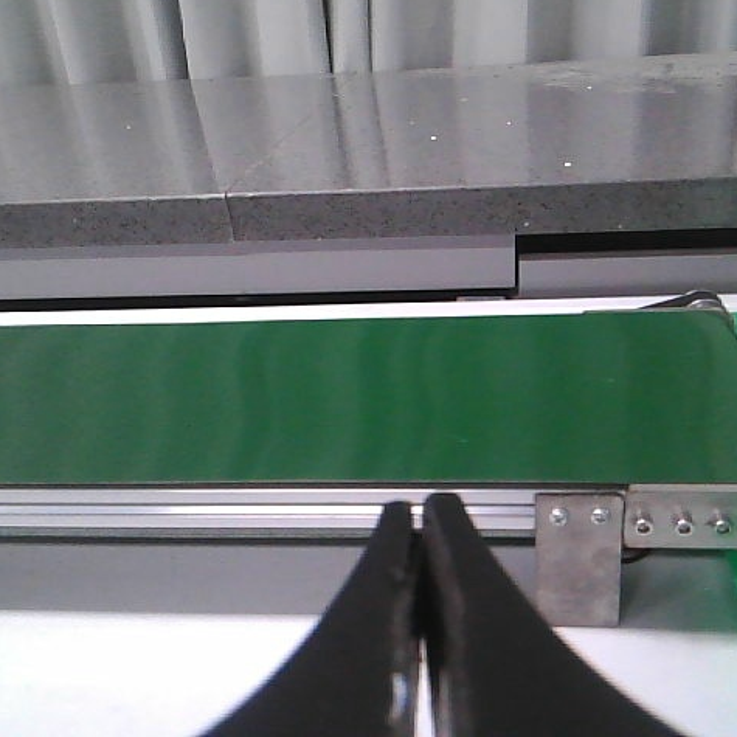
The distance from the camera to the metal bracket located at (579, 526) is 28 cm.
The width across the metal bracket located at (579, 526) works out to 3 cm.
